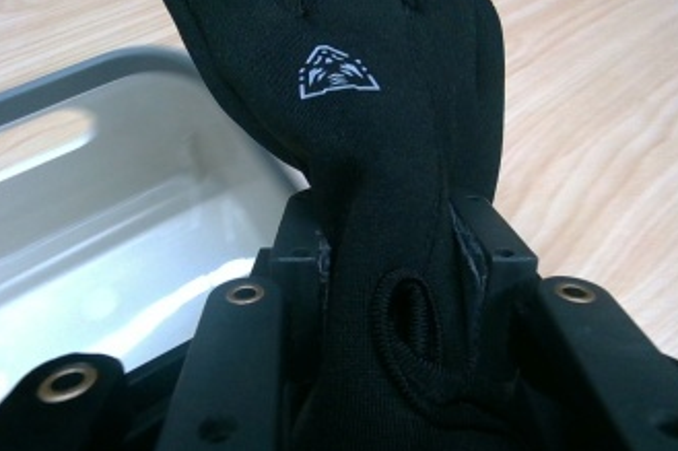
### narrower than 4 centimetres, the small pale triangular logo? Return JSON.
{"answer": true}

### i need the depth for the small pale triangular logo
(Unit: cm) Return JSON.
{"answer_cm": 10.4}

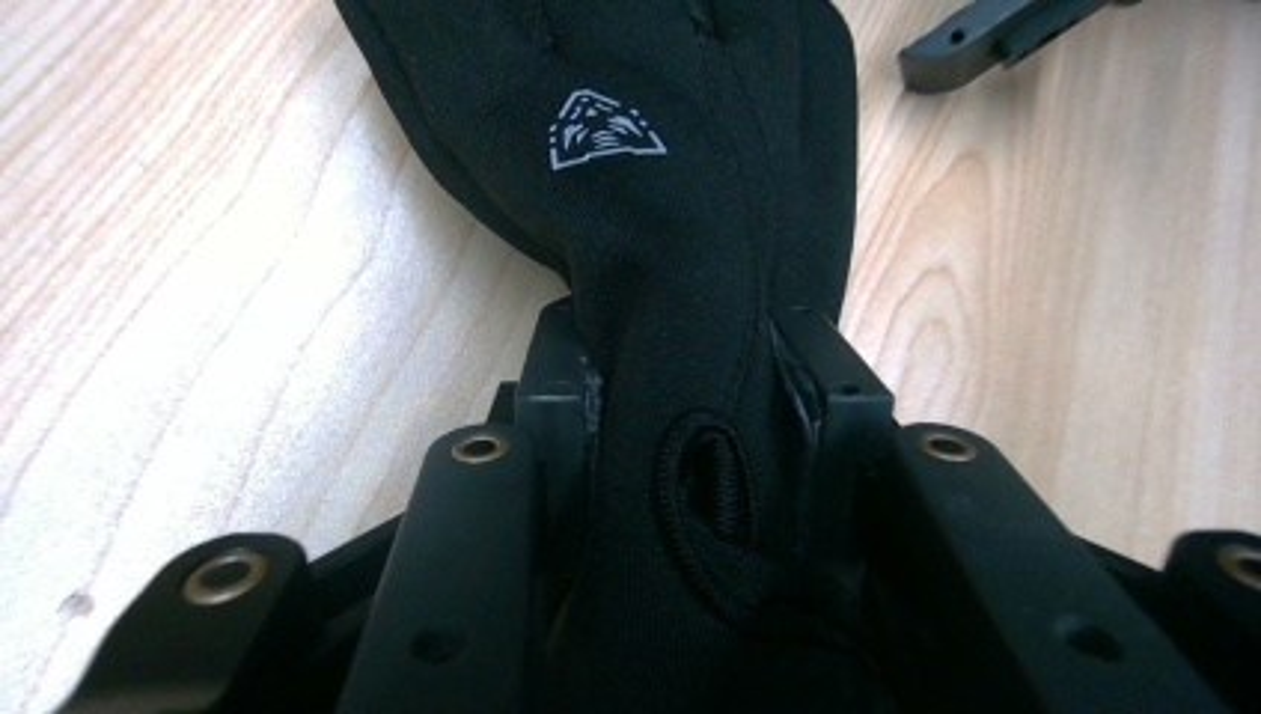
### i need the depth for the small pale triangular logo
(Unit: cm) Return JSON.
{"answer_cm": 10.2}

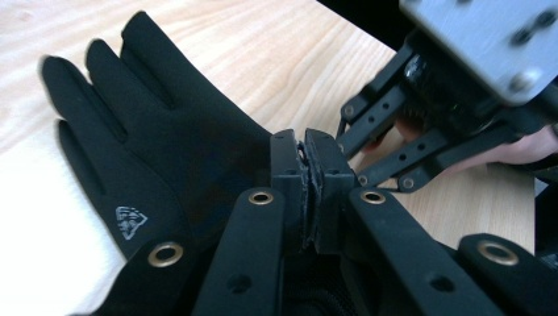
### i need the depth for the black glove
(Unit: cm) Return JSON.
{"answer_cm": 18.0}

